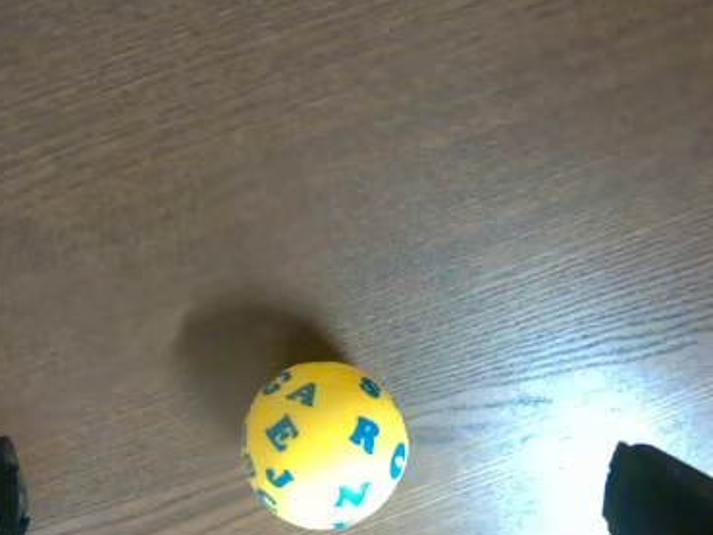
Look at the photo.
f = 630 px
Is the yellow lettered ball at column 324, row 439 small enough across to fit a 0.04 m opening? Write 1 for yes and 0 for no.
0

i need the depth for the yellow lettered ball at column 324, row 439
roughly 227 mm

